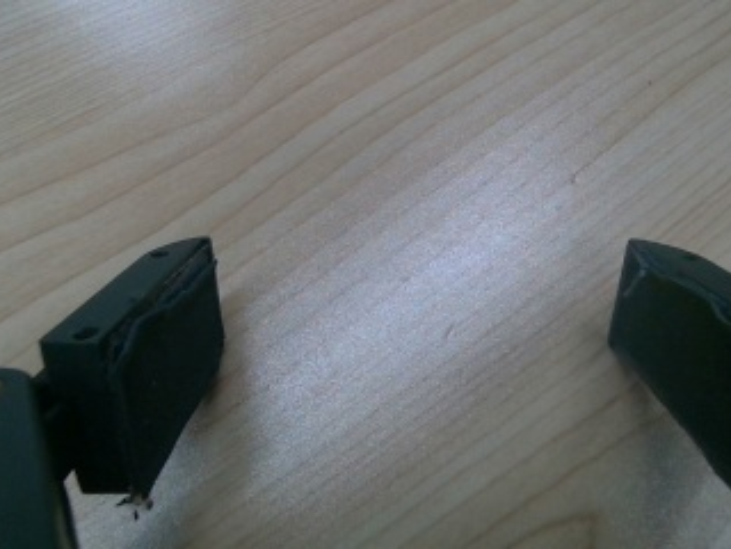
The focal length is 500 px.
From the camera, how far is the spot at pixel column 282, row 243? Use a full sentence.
The spot at pixel column 282, row 243 has a depth from the camera of 0.113 metres.

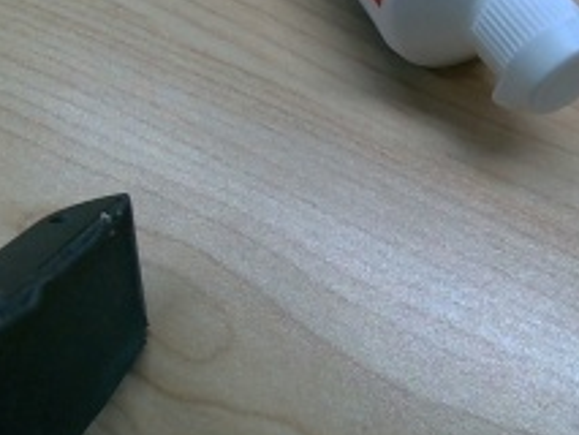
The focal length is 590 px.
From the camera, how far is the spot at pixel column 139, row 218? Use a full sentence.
The spot at pixel column 139, row 218 has a depth from the camera of 0.113 metres.

